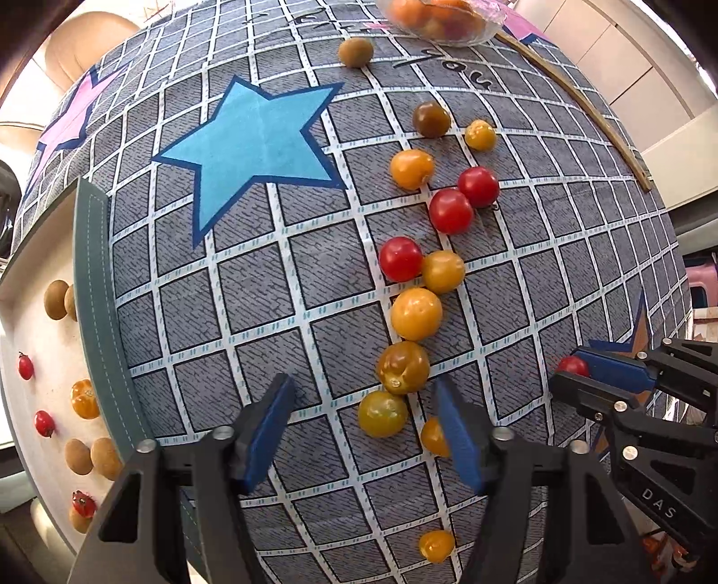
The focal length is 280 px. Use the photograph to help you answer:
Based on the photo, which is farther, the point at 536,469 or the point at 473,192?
the point at 473,192

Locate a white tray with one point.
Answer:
[40, 341]

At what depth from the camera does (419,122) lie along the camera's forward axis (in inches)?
5.19

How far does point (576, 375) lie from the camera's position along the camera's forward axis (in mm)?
112

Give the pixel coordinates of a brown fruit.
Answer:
[356,52]

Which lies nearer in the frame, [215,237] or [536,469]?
[536,469]

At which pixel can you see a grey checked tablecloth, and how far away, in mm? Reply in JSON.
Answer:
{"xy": [269, 292], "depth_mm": 129}

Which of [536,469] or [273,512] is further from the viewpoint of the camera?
[273,512]

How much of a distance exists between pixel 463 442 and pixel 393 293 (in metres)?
0.076

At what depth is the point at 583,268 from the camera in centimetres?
14.4

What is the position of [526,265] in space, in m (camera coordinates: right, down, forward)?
(0.096, -0.024, 0.140)

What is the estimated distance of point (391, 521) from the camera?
12.0 centimetres

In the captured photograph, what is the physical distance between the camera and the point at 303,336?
127 millimetres

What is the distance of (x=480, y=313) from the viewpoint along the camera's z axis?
13.5cm

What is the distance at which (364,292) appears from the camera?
0.432 feet

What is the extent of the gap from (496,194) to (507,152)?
0.191ft

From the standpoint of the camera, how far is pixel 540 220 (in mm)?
145

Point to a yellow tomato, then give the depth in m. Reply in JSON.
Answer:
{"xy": [382, 413], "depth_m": 0.115}

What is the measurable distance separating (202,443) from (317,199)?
12.0 centimetres

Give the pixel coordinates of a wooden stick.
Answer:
(584, 106)

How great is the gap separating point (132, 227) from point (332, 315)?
14.1cm

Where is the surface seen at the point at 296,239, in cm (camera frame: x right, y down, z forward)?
(-3.2, -3.3, 13.2)
